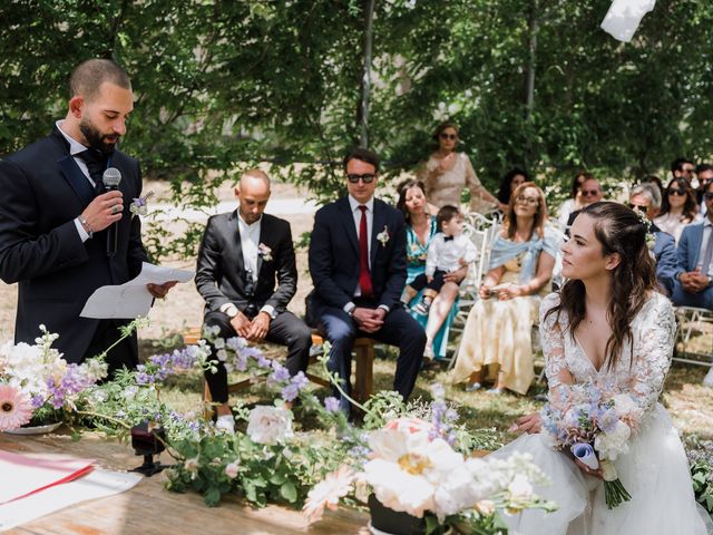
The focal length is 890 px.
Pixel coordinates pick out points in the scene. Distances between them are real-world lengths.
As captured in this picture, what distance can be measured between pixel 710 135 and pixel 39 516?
31.7 ft

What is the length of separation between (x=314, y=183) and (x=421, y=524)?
19.6 ft

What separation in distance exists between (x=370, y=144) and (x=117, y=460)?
573 cm

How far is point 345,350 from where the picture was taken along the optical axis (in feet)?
19.4

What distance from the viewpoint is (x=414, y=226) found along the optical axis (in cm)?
757

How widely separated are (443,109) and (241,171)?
2.52 meters

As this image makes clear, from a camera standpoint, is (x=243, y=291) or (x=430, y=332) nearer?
(x=243, y=291)

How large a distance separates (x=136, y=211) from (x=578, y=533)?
2161 millimetres

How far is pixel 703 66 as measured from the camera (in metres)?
10.1

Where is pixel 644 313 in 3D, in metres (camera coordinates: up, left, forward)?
(-0.18, -1.15, 3.55)

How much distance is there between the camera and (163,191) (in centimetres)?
746

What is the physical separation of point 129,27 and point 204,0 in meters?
0.72

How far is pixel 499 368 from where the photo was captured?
710 centimetres

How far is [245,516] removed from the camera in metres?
2.28

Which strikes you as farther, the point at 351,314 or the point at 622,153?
the point at 622,153

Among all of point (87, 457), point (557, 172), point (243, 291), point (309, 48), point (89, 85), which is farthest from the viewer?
point (557, 172)

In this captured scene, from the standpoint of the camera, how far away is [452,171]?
8430 millimetres

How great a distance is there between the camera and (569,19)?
31.8 feet

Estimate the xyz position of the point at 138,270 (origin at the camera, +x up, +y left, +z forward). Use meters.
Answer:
(-0.01, 0.97, 3.94)

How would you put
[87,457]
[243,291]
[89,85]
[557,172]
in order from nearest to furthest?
[87,457]
[89,85]
[243,291]
[557,172]

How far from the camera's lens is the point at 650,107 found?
9.86m

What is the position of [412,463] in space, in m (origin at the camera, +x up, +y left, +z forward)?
(-0.43, -0.13, 1.98)

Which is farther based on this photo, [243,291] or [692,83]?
[692,83]
